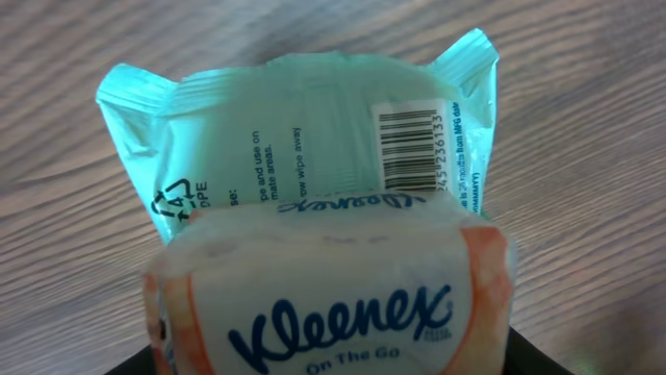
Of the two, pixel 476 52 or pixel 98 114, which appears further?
pixel 98 114

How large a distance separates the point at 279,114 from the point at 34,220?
0.201 m

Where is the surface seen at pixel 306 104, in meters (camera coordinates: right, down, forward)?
(-0.005, -0.016, 0.066)

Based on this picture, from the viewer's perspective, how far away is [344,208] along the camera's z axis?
0.201ft

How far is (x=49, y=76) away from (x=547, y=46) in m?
0.247

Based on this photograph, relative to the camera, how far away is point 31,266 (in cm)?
19.7

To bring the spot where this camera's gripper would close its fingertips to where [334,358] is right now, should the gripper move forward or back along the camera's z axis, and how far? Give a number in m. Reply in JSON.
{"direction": "back", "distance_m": 0.045}

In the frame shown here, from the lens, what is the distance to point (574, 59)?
0.572ft

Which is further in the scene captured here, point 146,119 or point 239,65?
point 239,65

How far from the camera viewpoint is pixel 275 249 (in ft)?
0.169

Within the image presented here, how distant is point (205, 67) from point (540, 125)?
180mm

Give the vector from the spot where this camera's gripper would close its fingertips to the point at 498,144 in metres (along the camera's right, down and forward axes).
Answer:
(0.093, -0.058, 0.093)

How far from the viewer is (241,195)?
0.209 ft

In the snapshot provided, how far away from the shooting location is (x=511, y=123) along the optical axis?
7.26 inches

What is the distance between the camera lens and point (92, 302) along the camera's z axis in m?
0.209

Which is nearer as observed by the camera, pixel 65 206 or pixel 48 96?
pixel 48 96

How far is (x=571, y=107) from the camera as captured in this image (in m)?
0.184

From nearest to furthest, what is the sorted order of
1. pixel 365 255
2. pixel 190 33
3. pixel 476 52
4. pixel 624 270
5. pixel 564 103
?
pixel 365 255, pixel 476 52, pixel 190 33, pixel 564 103, pixel 624 270

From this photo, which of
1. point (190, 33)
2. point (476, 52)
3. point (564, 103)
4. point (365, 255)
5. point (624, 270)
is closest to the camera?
point (365, 255)

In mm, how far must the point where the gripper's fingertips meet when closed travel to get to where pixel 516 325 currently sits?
204

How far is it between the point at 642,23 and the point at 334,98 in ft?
0.651

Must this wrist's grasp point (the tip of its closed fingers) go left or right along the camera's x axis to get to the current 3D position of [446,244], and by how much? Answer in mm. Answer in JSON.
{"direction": "right", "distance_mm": 18}

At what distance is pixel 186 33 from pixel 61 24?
56 mm

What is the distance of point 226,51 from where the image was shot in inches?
6.40

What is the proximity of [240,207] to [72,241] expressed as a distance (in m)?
0.187

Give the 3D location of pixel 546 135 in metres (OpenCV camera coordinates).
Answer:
(0.120, -0.030, 0.189)

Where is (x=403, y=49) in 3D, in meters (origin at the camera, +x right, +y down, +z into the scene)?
(0.034, -0.069, 0.167)
